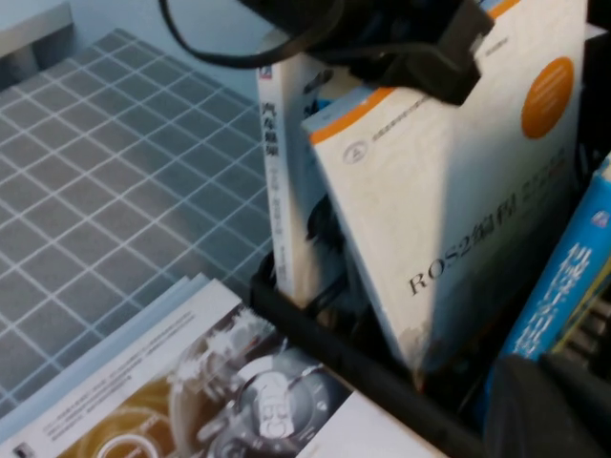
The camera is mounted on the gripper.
distance from the surface at (432, 167) to the surface at (516, 34) = 3.3 inches
the surface at (448, 156) camera depth = 12.5 inches
depth to the surface at (33, 294) = 19.8 inches
nearest to cam (the surface at (197, 300)|the surface at (528, 375)) = The surface at (528, 375)
